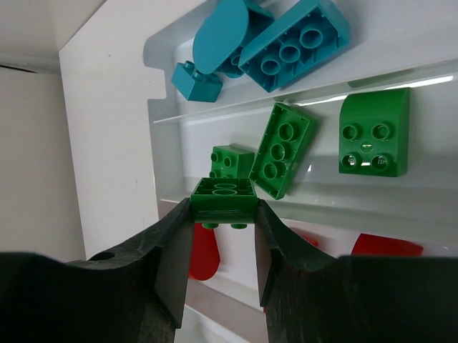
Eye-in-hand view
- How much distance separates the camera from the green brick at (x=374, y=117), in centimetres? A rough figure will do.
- About 15 centimetres.
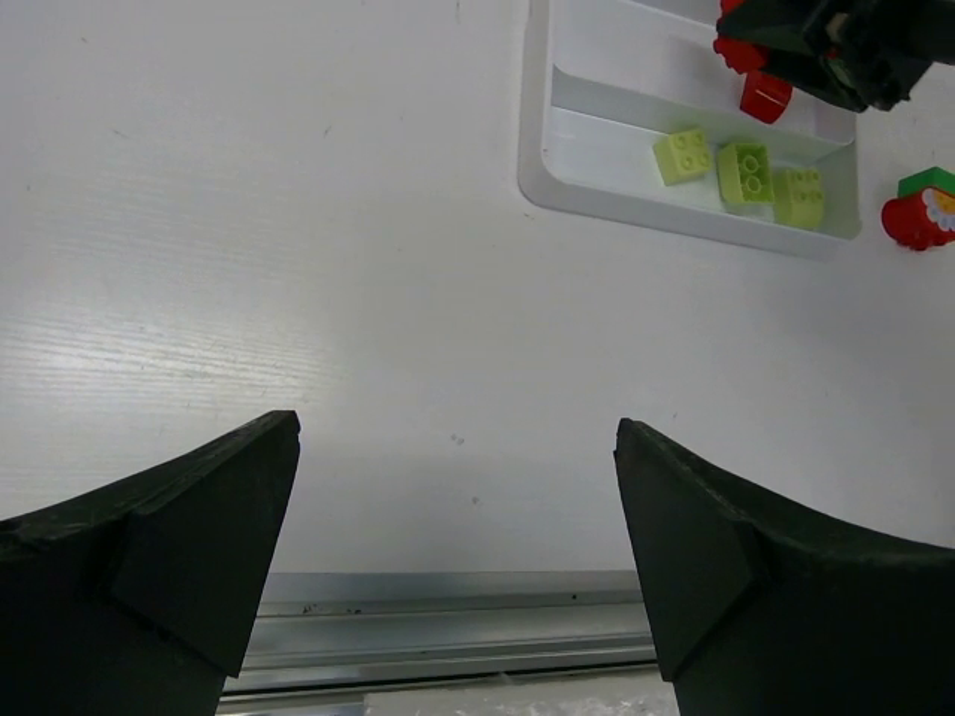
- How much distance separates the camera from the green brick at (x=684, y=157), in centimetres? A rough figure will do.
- About 42 centimetres.
